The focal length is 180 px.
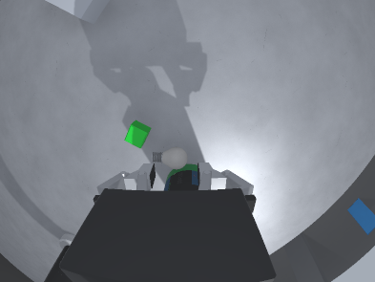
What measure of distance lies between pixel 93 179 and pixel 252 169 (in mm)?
217

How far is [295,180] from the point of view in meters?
0.223

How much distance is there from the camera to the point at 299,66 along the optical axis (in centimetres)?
16.8

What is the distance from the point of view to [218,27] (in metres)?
0.158

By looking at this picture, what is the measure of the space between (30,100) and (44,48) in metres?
0.081

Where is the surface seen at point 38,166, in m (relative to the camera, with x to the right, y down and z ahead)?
(-0.252, 0.047, 0.231)

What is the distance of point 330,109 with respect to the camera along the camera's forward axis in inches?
7.24

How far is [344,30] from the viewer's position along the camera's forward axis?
5.60 inches

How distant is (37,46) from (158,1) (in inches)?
6.98

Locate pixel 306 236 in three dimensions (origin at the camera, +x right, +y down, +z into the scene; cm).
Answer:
(117.3, 95.0, 133.4)

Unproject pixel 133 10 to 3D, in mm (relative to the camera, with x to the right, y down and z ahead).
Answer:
(-58, -140, 152)

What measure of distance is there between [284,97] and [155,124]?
0.153 metres

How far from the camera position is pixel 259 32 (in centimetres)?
15.8

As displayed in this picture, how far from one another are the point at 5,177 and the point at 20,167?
0.101m

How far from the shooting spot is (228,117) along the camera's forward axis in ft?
0.635

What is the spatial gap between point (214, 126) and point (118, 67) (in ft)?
0.409

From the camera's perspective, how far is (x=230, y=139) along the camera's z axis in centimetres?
20.3

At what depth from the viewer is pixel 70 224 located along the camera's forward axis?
27.7 centimetres
